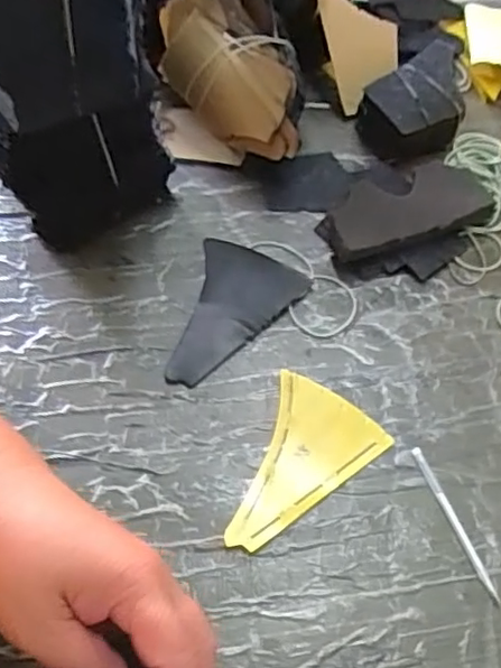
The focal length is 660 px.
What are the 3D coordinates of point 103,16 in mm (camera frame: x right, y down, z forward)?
(-76, -162, 395)

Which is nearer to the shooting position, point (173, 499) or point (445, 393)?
point (173, 499)

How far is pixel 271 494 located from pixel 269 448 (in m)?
0.03

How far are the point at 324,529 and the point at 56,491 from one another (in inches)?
6.58

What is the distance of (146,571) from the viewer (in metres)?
0.27

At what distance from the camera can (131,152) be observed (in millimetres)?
490

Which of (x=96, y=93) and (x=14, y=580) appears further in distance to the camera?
(x=96, y=93)

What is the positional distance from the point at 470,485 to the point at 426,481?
2.9 centimetres

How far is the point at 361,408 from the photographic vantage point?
0.43m

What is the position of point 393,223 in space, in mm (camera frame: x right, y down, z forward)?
(106, -77, 499)

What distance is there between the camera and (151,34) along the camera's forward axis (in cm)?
58.9

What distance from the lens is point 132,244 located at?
0.51m

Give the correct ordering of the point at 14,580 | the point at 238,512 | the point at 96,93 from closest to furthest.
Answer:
the point at 14,580 < the point at 238,512 < the point at 96,93

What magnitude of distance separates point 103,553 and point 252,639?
128 mm

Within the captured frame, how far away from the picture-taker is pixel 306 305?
0.48 m

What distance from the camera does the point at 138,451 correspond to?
41.7cm

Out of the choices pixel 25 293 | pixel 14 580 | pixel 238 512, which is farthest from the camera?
pixel 25 293

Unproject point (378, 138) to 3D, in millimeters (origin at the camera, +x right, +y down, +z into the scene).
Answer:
(105, -152, 566)

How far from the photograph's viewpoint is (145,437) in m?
0.42

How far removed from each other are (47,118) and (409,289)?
10.23 inches

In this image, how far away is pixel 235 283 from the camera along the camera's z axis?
0.49 m

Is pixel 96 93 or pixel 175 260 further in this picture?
pixel 175 260

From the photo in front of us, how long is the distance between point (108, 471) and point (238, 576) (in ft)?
0.35
